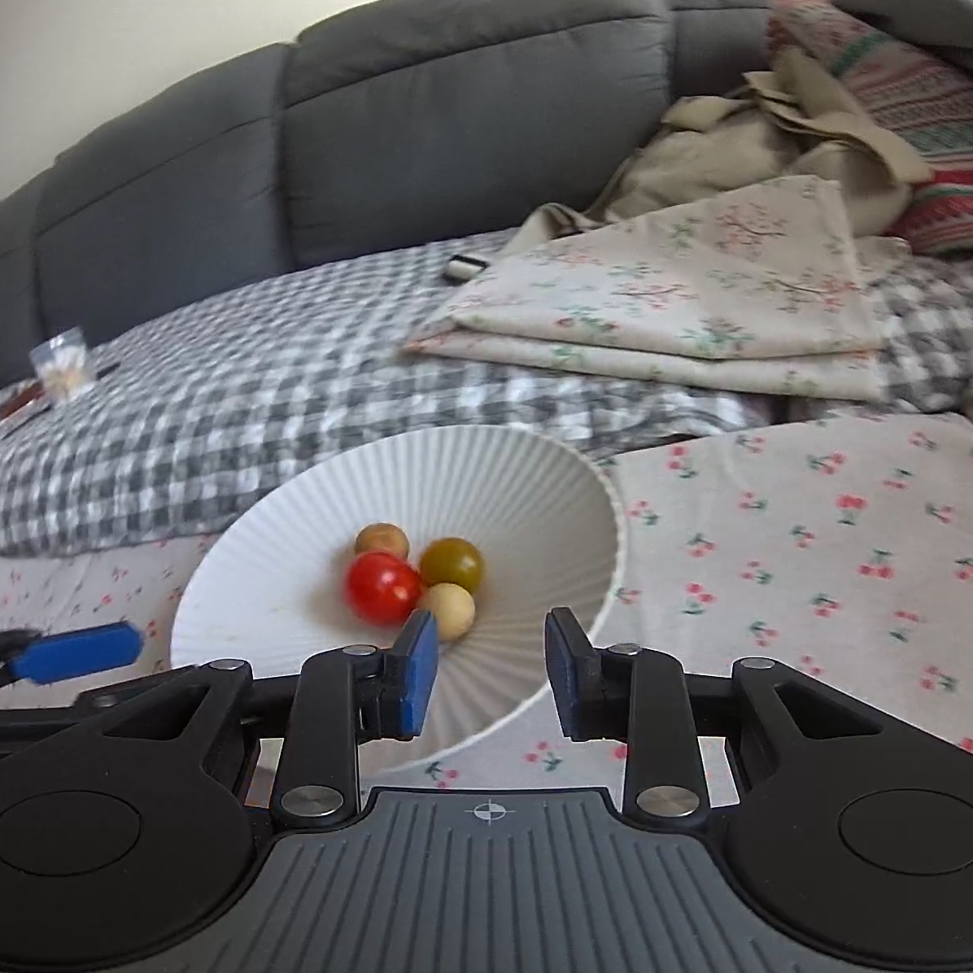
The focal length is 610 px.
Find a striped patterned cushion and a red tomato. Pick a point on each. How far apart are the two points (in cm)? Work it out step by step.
Striped patterned cushion: pixel (931, 104), depth ≈ 33.5 cm
Red tomato: pixel (384, 589), depth ≈ 27.4 cm
Difference in the image plane ≈ 55.3 cm
Depth difference = 33.5 - 27.4 = 6.1 cm
Distance = √(difference in the image plane² + depth difference²) = √(55.3² + 6.1²) = 55.6 cm
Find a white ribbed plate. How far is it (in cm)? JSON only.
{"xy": [542, 516], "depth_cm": 28.7}
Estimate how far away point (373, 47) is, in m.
0.719
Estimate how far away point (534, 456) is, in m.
0.309
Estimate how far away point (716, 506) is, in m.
0.286
